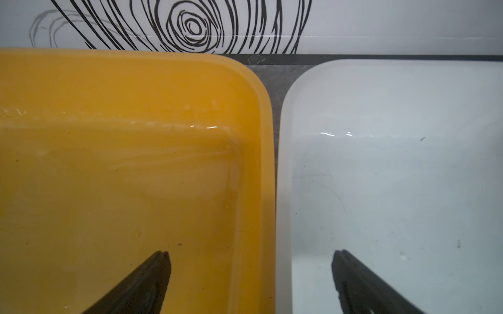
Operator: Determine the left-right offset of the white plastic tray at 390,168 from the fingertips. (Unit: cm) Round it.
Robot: Maybe 14 cm right.
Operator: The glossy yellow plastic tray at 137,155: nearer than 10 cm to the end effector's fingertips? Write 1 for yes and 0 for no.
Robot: 0
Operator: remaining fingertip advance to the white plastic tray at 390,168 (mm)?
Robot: Close to 84 mm.
